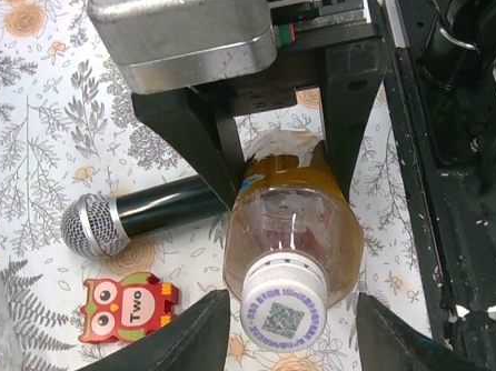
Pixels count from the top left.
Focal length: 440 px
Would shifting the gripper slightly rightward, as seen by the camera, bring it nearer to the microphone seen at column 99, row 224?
No
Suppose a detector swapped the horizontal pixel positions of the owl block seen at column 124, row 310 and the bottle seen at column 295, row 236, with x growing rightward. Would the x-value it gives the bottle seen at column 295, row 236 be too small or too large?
Too small
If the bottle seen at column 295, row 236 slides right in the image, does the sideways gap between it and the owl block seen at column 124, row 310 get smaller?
No
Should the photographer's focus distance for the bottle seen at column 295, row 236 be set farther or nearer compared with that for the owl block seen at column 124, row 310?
Nearer
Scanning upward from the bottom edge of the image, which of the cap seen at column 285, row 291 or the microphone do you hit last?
The microphone
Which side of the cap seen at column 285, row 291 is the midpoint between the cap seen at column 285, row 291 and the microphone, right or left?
Left
